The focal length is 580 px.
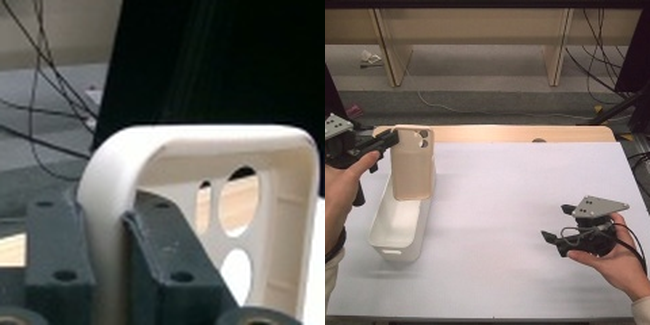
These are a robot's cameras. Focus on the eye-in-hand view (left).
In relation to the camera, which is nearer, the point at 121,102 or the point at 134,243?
the point at 134,243

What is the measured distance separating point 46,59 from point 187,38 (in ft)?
1.59

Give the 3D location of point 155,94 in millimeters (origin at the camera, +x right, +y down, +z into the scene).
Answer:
(-26, -191, 1676)

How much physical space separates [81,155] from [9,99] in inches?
19.44

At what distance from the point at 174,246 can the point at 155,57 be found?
155.6 cm

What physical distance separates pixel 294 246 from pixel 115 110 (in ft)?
5.07

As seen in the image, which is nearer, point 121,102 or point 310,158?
point 310,158

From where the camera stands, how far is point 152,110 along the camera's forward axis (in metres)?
1.71

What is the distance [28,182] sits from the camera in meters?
1.87

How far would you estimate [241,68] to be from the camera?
1.53 meters

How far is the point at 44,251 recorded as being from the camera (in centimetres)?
8.5

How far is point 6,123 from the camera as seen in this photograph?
2194 millimetres

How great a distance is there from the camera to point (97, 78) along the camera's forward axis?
215.6 centimetres

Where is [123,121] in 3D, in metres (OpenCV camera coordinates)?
(-0.119, -0.120, 1.722)

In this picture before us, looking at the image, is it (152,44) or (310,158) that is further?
(152,44)

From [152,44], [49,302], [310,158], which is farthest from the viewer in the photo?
[152,44]

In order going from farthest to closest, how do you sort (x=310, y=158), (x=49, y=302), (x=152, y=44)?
(x=152, y=44)
(x=310, y=158)
(x=49, y=302)

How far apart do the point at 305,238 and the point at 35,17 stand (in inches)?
65.09

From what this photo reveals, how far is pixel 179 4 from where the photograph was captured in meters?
1.54

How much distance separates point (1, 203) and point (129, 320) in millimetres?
1712

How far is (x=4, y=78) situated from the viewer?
2.50 meters

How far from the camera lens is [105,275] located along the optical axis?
9.7 cm

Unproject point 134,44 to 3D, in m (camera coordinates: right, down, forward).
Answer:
(-0.082, -0.319, 1.594)
